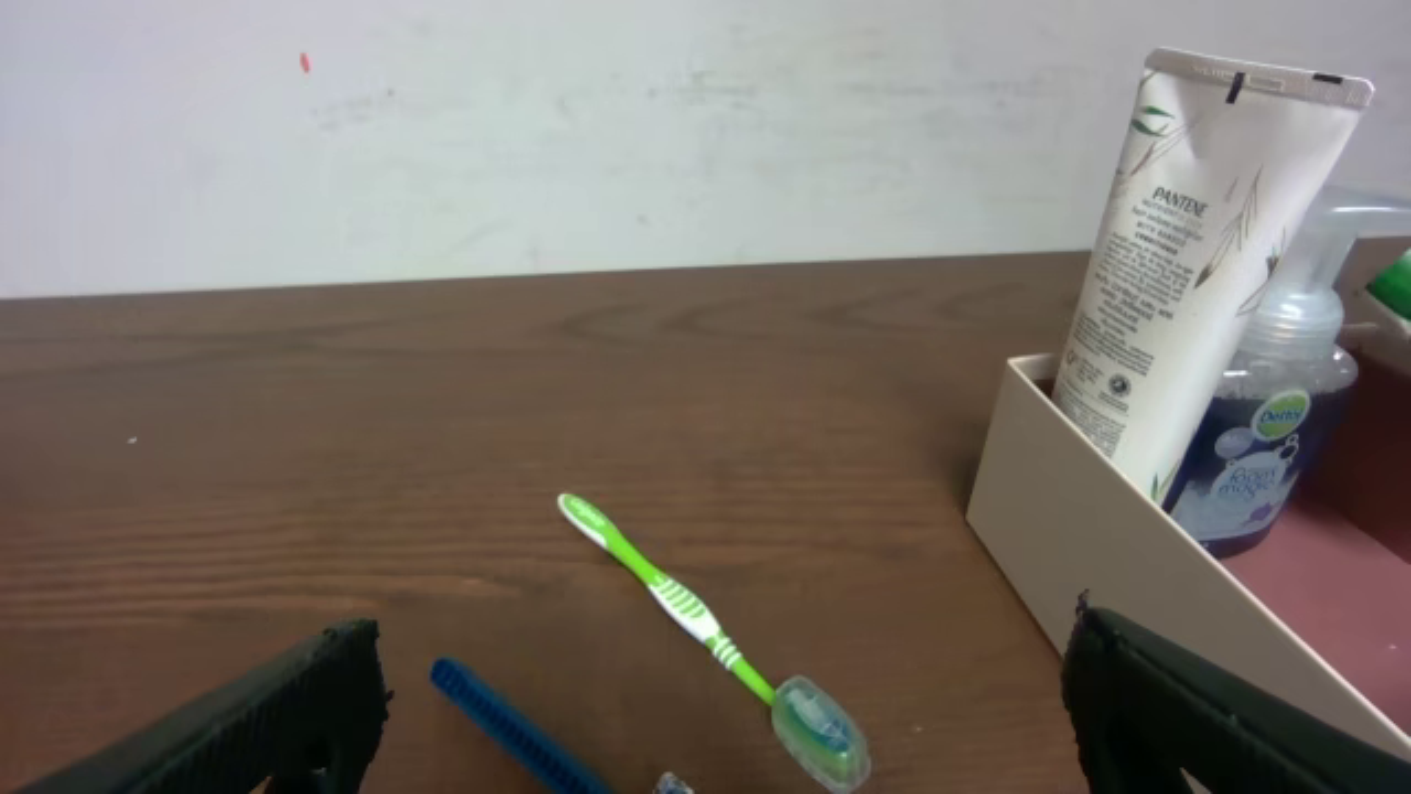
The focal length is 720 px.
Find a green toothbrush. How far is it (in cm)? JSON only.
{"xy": [816, 728], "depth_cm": 23.7}
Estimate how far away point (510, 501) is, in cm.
36.3
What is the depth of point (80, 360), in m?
0.479
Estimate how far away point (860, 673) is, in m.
0.280
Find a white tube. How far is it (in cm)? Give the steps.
Pixel: (1242, 124)
Endpoints: (1078, 425), (1265, 67)
Size in pixels = √((1265 − 1078)² + (425 − 67)²) = 404 px
Physical size ≈ 12.3 cm
Depth = focal length × physical size ÷ size in pixels = 720 × 12.3 ÷ 404 = 21.9 cm
